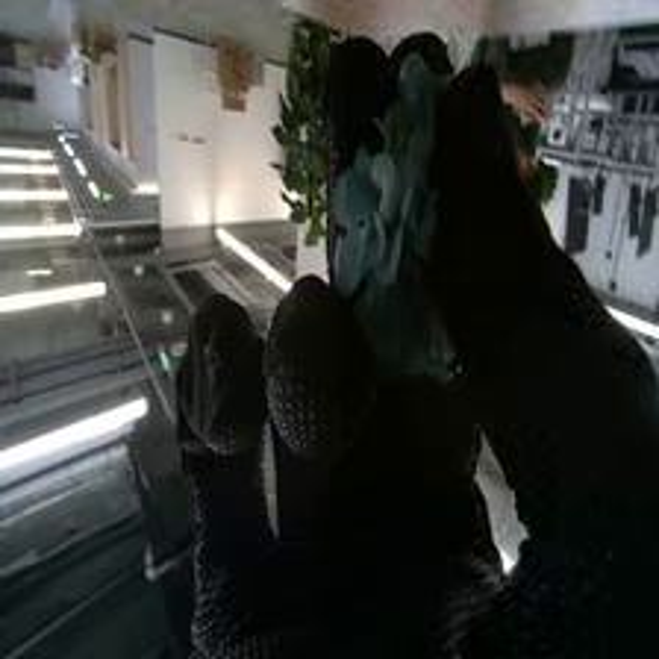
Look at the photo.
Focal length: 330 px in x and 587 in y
Tell me how far into the scene the spot at pixel 307,213 sits, measured from the camera. Report lengths in m. Answer in JSON. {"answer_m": 2.93}
